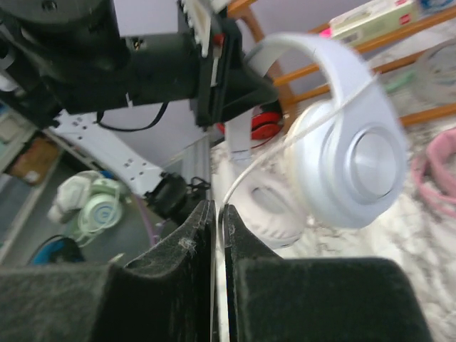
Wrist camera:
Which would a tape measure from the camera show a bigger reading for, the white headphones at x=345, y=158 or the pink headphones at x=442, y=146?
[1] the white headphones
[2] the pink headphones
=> 2
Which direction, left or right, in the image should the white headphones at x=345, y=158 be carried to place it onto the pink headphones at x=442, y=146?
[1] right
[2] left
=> 1
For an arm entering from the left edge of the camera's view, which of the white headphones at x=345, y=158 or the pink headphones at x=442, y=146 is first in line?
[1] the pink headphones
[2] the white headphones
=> 2
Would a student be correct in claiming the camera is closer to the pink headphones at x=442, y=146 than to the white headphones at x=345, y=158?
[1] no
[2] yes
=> 1
